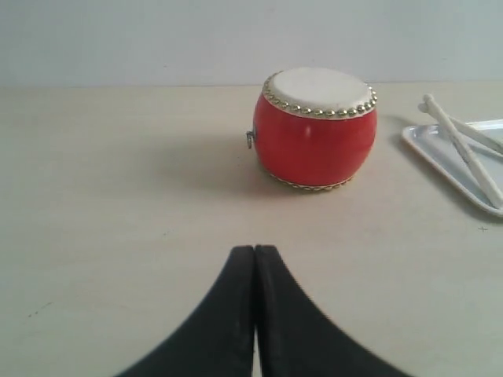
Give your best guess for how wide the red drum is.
0.133 m wide.
